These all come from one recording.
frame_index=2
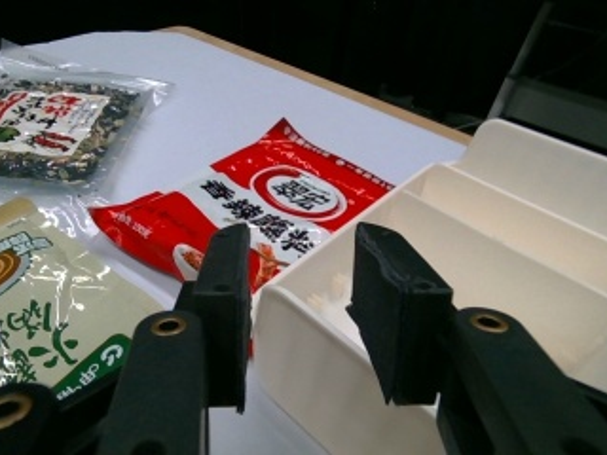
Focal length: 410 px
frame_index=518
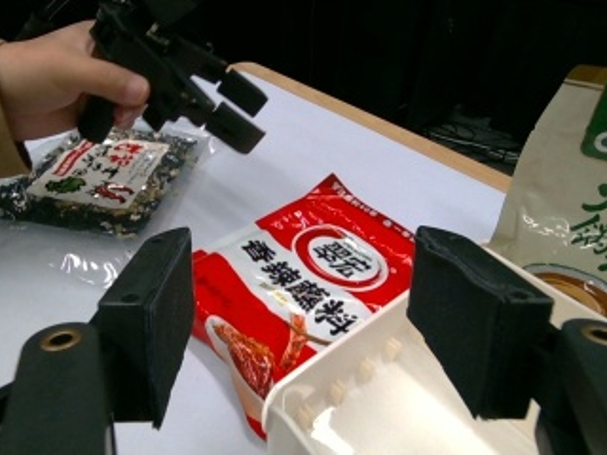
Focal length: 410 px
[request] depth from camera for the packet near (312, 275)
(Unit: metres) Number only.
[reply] 0.325
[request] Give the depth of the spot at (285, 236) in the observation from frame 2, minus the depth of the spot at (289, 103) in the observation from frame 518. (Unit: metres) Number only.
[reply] -0.292
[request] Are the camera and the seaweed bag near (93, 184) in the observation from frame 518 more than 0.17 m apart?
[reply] yes
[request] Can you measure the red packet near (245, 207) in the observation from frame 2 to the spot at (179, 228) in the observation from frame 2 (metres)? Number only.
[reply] 0.067
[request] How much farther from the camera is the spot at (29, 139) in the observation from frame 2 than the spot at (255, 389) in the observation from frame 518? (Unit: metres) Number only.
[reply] 0.098
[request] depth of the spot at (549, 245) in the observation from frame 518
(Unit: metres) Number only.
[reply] 0.277
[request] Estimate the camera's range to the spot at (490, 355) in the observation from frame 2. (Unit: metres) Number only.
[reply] 0.063
